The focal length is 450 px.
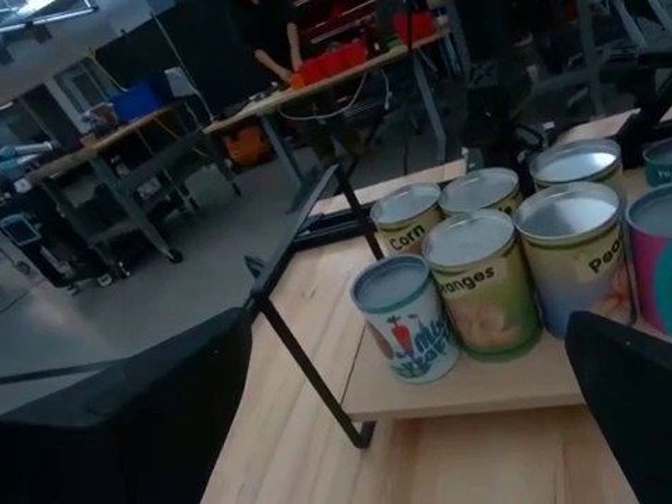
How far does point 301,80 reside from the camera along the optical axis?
3152 millimetres

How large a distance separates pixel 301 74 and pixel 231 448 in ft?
9.900

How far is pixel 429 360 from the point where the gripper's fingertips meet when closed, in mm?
248

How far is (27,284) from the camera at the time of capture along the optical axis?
500.2cm

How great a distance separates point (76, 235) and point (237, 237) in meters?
1.389

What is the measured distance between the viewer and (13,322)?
13.764 feet

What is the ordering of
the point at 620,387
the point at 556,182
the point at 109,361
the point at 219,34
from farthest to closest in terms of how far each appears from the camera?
the point at 219,34 > the point at 109,361 > the point at 556,182 > the point at 620,387

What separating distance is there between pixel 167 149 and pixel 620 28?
342.0 centimetres

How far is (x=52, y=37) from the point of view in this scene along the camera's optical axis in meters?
4.669

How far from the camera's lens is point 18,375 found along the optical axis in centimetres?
318.0

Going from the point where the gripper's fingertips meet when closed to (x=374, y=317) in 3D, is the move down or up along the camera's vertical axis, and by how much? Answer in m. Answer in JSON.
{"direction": "down", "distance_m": 0.028}

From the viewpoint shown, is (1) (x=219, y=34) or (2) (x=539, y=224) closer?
(2) (x=539, y=224)

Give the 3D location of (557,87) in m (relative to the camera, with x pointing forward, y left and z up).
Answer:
(2.648, -1.357, 1.007)

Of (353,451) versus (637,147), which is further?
(637,147)

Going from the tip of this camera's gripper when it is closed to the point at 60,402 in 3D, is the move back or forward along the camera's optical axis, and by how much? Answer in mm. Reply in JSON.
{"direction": "back", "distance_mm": 44}

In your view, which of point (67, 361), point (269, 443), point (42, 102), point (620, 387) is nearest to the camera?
point (620, 387)

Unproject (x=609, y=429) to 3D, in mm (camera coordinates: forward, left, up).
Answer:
(88, -57, -37)

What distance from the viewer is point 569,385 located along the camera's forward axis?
0.967 ft

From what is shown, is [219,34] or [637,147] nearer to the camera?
[637,147]

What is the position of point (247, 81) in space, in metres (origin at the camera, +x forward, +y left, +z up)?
(3.862, 0.727, 1.415)

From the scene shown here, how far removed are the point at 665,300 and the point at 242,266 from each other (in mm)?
2903

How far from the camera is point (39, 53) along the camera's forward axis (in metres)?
4.710

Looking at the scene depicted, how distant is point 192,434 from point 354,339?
0.445 meters

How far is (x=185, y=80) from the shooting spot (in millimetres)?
3879

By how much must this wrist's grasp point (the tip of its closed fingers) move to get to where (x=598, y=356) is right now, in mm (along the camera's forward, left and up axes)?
(-17, -35, -2)

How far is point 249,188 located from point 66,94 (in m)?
2.124

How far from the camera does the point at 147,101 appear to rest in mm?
3794
